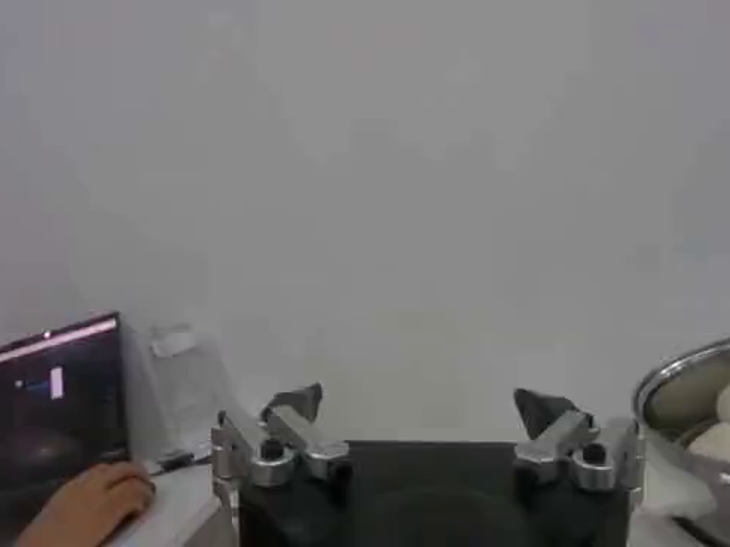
Which is nearest the camera out of the spot at pixel <34, 185> and the spot at pixel <384, 363>?
[A] the spot at pixel <34, 185>
[B] the spot at pixel <384, 363>
B
Distance of the spot at pixel <207, 460> from the lens?
[A] 115.2 cm
[B] 71.4 cm
[C] 44.3 cm
B
Check whether the distance from the camera to the spot at pixel <217, 232> is below 200 cm.
[A] No
[B] Yes
B
the depth at the spot at pixel <82, 436>?
[A] 84.1 cm
[B] 170.2 cm
A
What's the camera depth reading for the spot at pixel <55, 299>?
[A] 134.1 cm
[B] 89.8 cm
B
